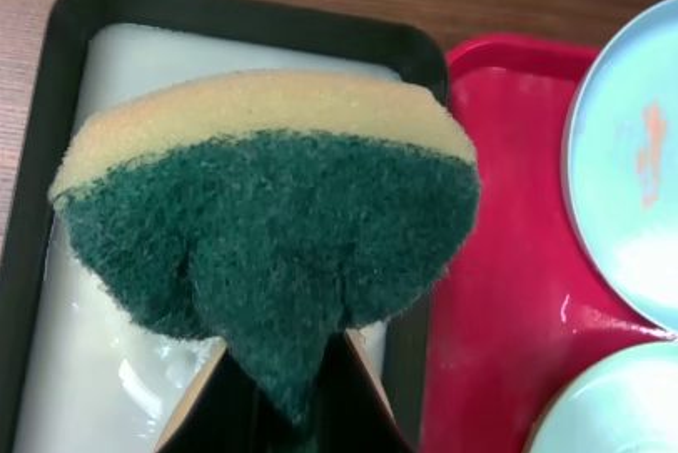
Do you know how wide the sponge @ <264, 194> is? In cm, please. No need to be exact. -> 5 centimeters
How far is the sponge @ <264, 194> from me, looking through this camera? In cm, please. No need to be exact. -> 7 centimeters
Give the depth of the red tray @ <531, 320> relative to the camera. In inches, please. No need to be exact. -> 11 inches
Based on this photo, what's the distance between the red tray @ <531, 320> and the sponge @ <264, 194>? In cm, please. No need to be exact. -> 27 centimeters
